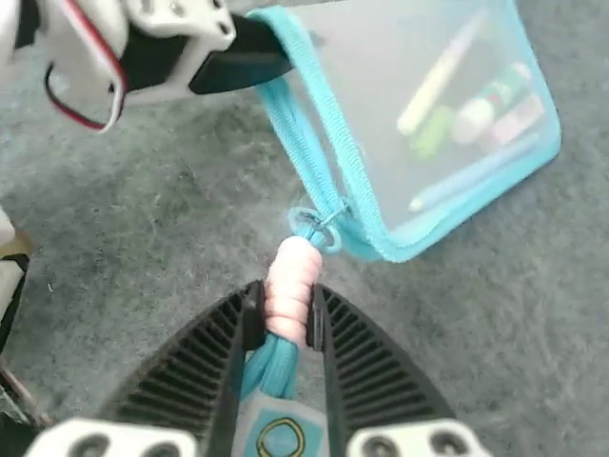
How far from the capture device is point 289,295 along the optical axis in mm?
136

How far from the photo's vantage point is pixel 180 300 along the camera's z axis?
0.264 meters

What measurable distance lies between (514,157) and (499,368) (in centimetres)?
14.2

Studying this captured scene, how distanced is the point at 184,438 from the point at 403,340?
22.7 cm

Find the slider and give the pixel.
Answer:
(323, 228)

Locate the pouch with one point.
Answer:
(381,125)

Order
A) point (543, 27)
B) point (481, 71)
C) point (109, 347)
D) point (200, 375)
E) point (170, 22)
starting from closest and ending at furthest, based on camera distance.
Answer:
1. point (200, 375)
2. point (170, 22)
3. point (109, 347)
4. point (481, 71)
5. point (543, 27)

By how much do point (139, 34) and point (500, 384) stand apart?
0.285 meters

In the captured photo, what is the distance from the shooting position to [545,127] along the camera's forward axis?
0.310 meters

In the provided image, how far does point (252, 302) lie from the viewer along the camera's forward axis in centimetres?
11.9

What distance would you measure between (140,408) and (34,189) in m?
0.230

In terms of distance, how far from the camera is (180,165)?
27.2 cm

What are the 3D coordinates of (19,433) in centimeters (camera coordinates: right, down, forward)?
(-16.4, 11.4, 23.7)

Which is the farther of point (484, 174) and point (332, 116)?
point (484, 174)

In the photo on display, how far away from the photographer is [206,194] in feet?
0.894

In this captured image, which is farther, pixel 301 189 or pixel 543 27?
pixel 543 27

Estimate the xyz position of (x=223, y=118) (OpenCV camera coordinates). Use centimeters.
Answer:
(-5.9, -7.2, 28.0)

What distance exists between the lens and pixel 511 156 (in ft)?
0.954

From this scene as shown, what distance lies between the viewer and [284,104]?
0.719 feet
